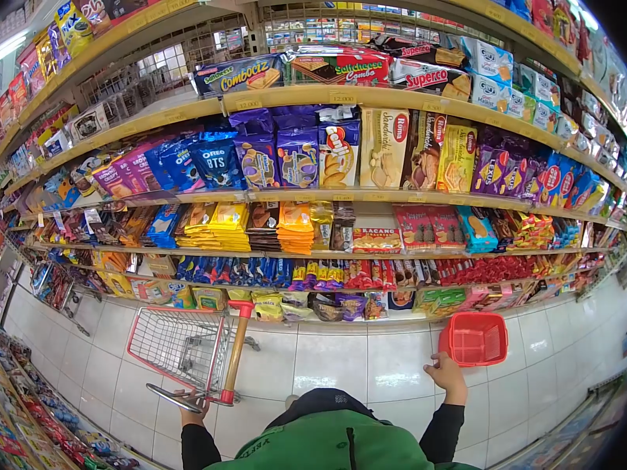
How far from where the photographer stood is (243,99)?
1.294ft

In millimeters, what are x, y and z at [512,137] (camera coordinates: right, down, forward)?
(536, -258, 437)

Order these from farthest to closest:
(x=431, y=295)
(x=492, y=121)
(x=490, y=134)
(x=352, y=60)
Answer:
(x=431, y=295) > (x=490, y=134) > (x=492, y=121) > (x=352, y=60)

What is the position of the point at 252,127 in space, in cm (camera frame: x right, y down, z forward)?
(-12.6, -22.8, 46.2)

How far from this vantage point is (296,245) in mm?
713

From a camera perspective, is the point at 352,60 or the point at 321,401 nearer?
the point at 352,60

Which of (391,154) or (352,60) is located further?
(391,154)

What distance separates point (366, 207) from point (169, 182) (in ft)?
2.120

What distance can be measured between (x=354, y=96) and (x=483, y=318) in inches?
50.25

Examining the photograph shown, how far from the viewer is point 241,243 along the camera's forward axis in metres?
0.678

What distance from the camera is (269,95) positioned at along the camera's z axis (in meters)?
0.394

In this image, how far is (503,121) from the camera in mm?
361

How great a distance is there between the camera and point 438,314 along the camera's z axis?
3.429 feet

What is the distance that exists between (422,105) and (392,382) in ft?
3.927

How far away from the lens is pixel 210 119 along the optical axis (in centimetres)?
59.2

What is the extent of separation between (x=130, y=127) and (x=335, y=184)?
1.708 feet

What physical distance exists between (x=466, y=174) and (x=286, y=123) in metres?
0.466

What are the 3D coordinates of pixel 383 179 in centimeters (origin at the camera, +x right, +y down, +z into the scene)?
(16.4, -13.0, 53.7)

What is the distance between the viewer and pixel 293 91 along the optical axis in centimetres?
38.7

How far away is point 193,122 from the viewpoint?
1.956ft

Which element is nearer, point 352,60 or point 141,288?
point 352,60

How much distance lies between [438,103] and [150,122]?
61.0 cm

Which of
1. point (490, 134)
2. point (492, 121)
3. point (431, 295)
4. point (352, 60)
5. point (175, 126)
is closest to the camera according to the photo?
point (352, 60)
